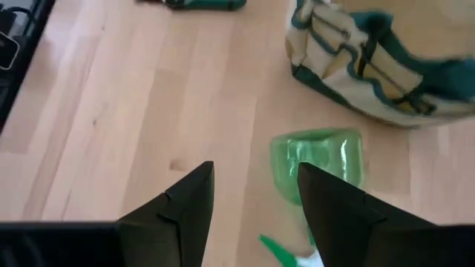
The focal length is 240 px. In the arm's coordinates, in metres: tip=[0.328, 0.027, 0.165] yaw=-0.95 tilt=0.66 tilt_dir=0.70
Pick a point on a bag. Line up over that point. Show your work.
Bag: at (413, 92)
Going straight down, the gripper lands at: (254, 192)
Error right in the image ≈ 0.124 m
Error up in the image ≈ 0.070 m
Image right, in the arm's axes = (cos(yaw), sin(yaw)) = (cos(-0.95), sin(-0.95)) = (0.582, -0.813)
Image up, in the arm's axes = (-sin(yaw), cos(yaw)) = (0.813, 0.582)
Move = error right · image right + error up · image up = 0.124 · (0.582, -0.813) + 0.070 · (0.813, 0.582) = (0.129, -0.060) m
Target = tip + move = (0.328, 0.027) + (0.129, -0.060) = (0.457, -0.033) m
Distance to move = √(0.129² + (-0.060)²) = 0.142 m
Already lined up (within 0.02 m)? 0.142 ≥ 0.02, so no
